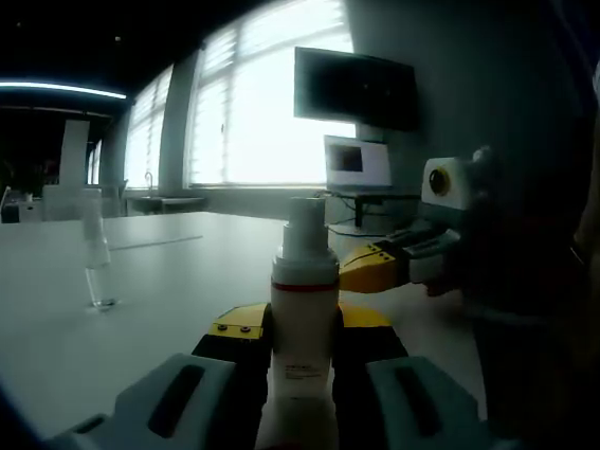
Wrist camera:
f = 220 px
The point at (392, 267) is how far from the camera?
162 mm.
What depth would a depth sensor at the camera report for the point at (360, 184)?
840 mm.
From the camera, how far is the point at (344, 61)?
817 mm.
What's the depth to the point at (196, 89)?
1904 mm.
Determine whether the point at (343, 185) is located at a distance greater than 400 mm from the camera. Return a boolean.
True
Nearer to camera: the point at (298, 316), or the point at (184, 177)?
The point at (298, 316).
